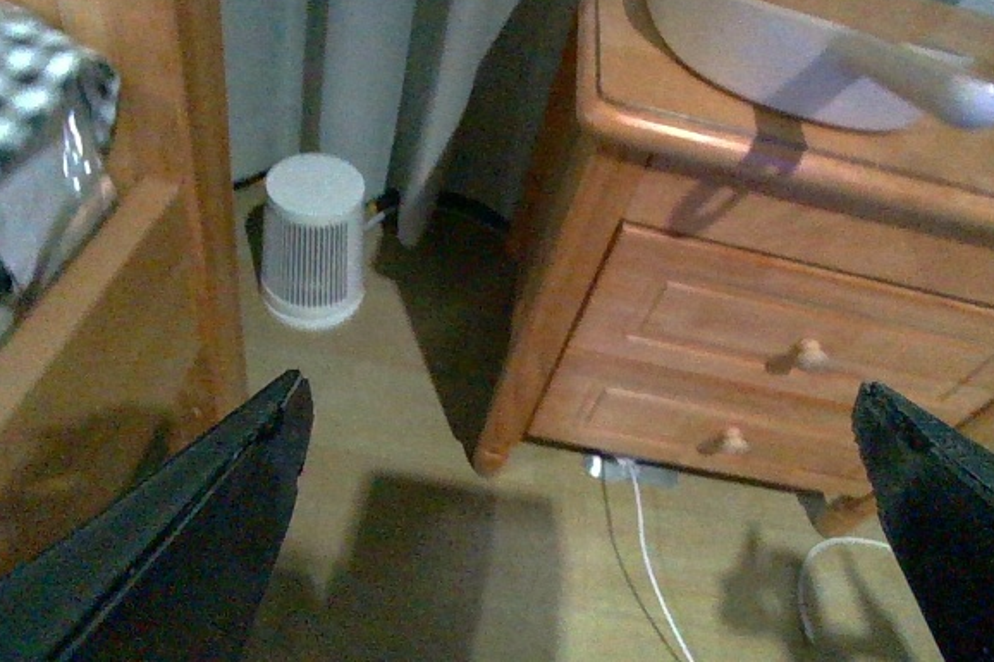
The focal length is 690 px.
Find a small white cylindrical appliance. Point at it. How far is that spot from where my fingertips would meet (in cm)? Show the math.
Where the fingertips would meet: pixel (580, 403), depth ≈ 10.2 cm
Small white cylindrical appliance: pixel (317, 239), depth ≈ 76.5 cm
Ahead = object depth − fingertip depth = 76.5 − 10.2 = 66.3 cm
Right of the fingertips ≈ -23.5 cm
Down from the fingertips ≈ -4.2 cm
Distance = √(ahead² + right² + down²) = √(66.3² + (-23.5)² + (-4.2)²) = 70.5 cm
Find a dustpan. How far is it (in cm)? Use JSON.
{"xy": [779, 61], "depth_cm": 41.5}
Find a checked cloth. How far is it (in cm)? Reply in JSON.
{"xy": [24, 129], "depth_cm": 30.6}
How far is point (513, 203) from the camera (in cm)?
99.1
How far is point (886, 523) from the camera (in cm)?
9.4
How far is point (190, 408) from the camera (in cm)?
60.4
